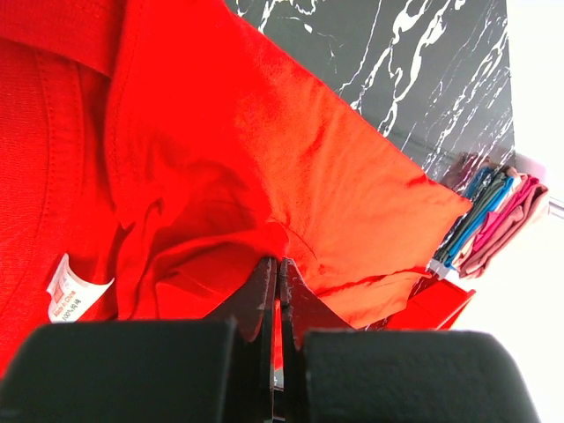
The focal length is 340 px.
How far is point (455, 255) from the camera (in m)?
0.670
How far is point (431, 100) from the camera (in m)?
0.300
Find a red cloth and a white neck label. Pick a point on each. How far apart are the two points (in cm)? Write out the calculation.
Red cloth: at (189, 162), depth ≈ 15.0 cm
White neck label: at (73, 294), depth ≈ 13.4 cm
Difference across the image ≈ 6.8 cm
Depth difference = 15.0 − 13.4 = 1.6 cm
Straight-line distance = √(difference across the image² + depth difference²) = √(6.8² + 1.6²) = 7.0 cm
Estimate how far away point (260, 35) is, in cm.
14.6
